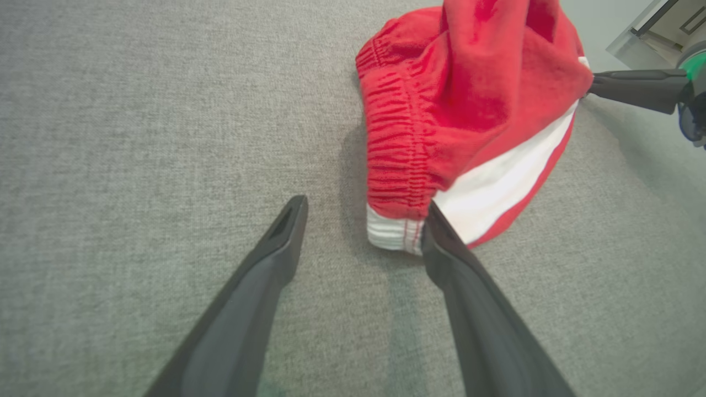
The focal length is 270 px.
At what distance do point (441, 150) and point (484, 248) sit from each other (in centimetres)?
5.6

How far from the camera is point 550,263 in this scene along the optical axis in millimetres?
129

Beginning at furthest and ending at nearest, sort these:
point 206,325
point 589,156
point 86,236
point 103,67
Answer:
point 589,156, point 103,67, point 86,236, point 206,325

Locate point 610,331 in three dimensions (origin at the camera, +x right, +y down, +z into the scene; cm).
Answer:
(12.6, 6.9, 12.3)

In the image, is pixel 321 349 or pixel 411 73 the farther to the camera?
pixel 411 73

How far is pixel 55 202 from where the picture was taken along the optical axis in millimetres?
81

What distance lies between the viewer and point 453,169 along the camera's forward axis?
0.096 metres

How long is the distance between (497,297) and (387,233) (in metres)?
0.042

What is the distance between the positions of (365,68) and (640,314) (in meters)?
0.199

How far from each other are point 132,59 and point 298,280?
0.125 meters

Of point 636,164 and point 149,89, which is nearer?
point 149,89

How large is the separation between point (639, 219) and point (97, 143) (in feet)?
0.980

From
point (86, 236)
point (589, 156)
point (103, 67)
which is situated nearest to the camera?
point (86, 236)

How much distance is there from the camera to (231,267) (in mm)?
89

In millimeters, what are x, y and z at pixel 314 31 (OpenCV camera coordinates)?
(-24, -101, 169)

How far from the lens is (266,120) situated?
0.397 feet

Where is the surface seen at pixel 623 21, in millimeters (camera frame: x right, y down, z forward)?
(811, -504, 741)

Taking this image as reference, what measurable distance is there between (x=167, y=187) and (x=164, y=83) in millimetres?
54

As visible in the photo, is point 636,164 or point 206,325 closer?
point 206,325

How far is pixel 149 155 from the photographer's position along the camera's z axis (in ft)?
0.321

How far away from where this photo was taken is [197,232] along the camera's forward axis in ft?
0.297

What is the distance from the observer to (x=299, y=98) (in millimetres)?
134

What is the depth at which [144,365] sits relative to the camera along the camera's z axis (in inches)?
2.80
